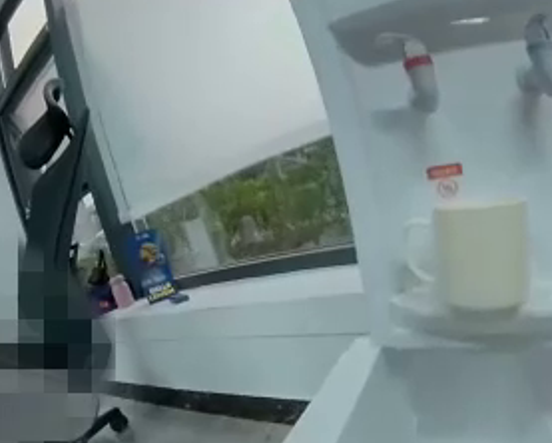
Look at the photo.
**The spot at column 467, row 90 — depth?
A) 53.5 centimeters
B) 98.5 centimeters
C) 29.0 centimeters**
C)

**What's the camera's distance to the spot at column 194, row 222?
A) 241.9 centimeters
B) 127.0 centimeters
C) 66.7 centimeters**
B)

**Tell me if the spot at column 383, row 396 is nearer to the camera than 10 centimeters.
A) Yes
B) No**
B)

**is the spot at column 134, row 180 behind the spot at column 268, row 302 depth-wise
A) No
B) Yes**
B)

